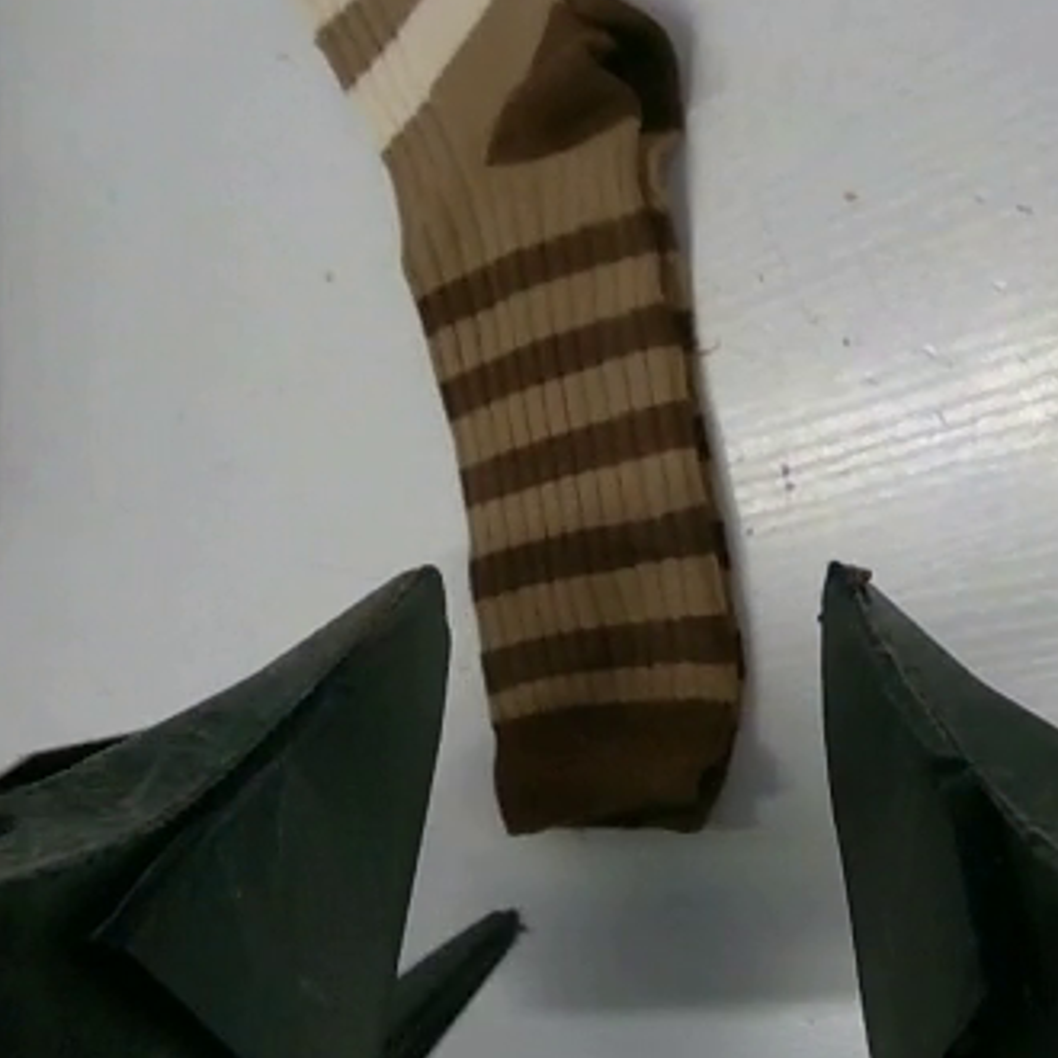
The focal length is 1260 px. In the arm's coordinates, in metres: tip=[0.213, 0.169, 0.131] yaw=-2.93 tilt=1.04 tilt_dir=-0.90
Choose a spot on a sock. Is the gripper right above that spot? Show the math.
Sock: at (495, 100)
Spot straight below the gripper: (1040, 553)
Gap right in the picture ≈ -0.140 m
Gap up in the picture ≈ 0.112 m
Picture right, in the arm's axes = (cos(yaw), sin(yaw)) = (cos(-2.93), sin(-2.93)) = (-0.978, -0.210)
Picture up, in the arm's axes = (-sin(yaw), cos(yaw)) = (0.210, -0.978)
Move = gap right × picture right + gap up × picture up = -0.140 × (-0.978, -0.210) + 0.112 × (0.210, -0.978) = (0.160, -0.080) m
Target = tip + move = (0.213, 0.169) + (0.160, -0.080) = (0.373, 0.089) m
Length of the move = √(0.160² + (-0.080)²) = 0.179 m
Lined up (within 0.02 m)? 0.179 ≥ 0.02, so no
